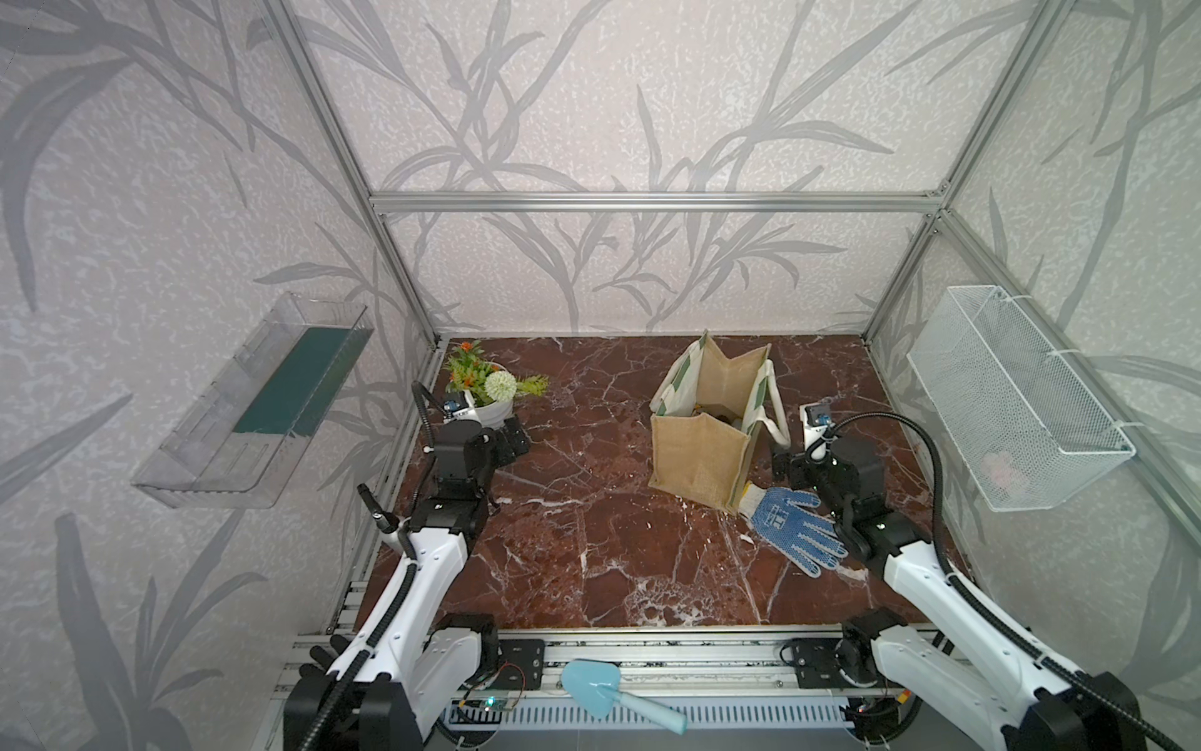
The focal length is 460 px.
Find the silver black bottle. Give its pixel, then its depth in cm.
(378, 514), 74.5 cm
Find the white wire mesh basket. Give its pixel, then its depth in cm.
(1006, 427), 80.6 cm
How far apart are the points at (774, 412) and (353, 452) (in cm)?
86.1
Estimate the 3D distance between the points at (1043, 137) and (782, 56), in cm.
44.8
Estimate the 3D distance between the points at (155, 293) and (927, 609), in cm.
97.9
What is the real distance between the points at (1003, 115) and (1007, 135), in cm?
3.5
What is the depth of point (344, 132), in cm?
85.5
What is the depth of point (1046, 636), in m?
0.75
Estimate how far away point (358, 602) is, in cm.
82.3
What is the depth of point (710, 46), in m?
0.77
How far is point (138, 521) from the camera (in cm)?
53.7
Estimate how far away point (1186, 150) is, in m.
0.57
